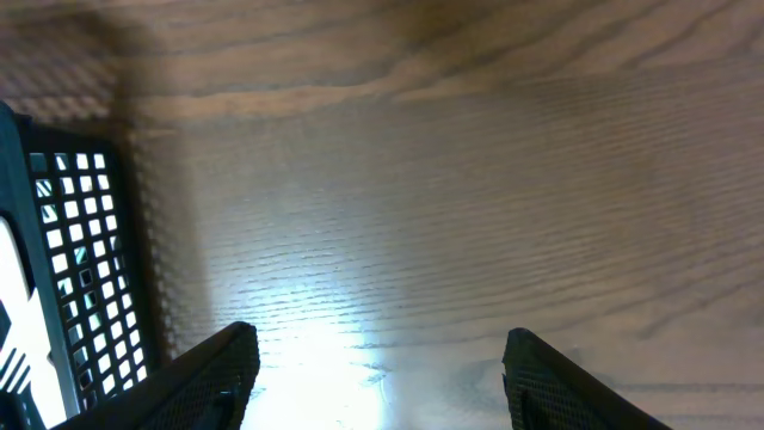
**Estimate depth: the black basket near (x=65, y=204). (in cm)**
Its depth is about 19.3 centimeters.

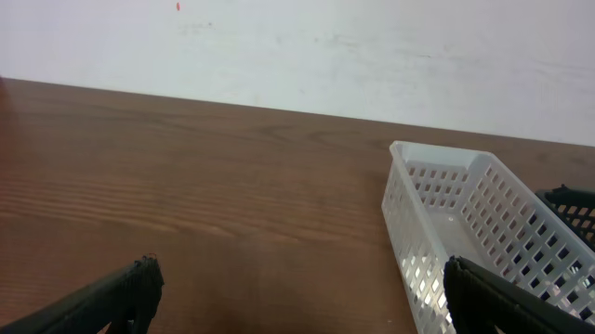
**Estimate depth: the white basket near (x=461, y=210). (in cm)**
Its depth is about 38.3 centimeters.

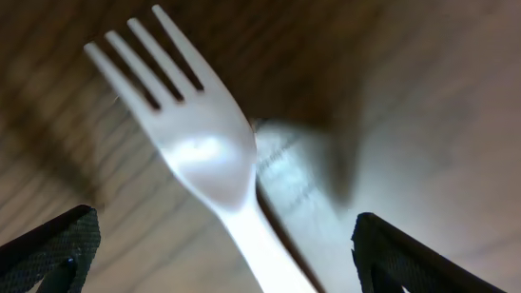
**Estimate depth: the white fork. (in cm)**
Its depth is about 8.6 centimeters.

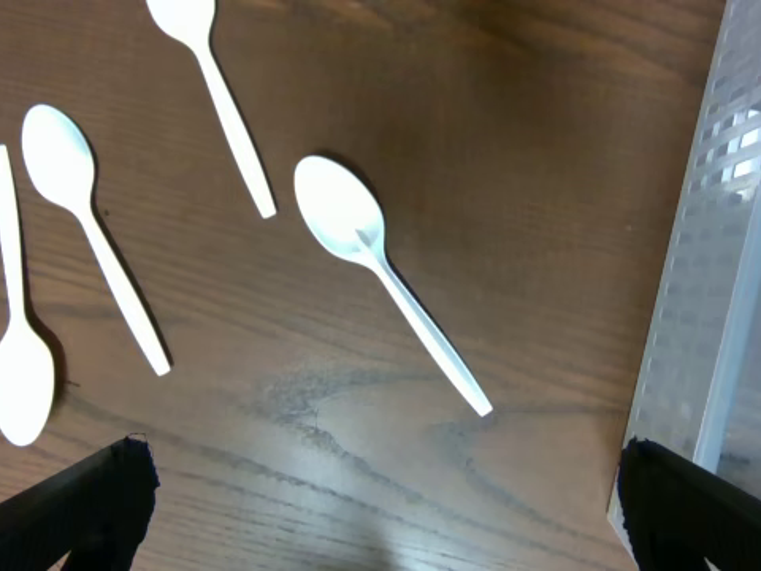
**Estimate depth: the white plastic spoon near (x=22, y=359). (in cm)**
Its depth is about 28.5 centimeters.

